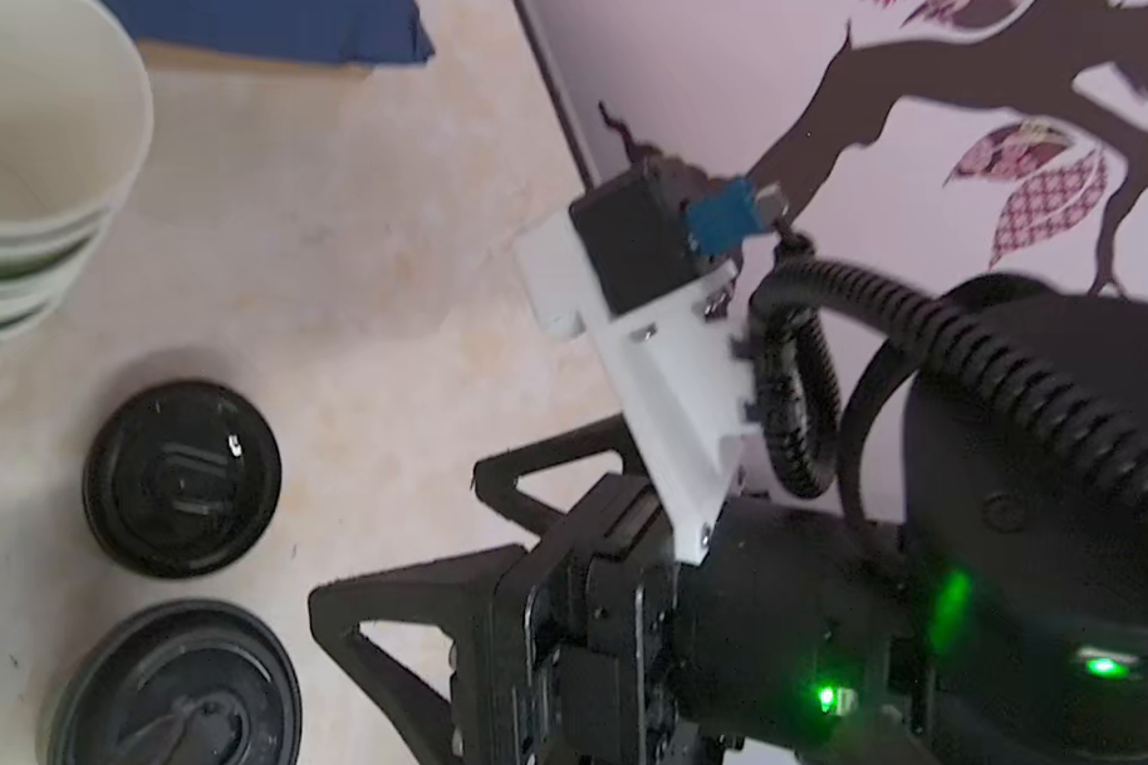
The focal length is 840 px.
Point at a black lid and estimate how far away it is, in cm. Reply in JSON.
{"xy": [186, 456], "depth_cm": 42.9}
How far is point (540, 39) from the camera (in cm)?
81.6
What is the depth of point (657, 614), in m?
0.202
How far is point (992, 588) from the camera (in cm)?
13.2
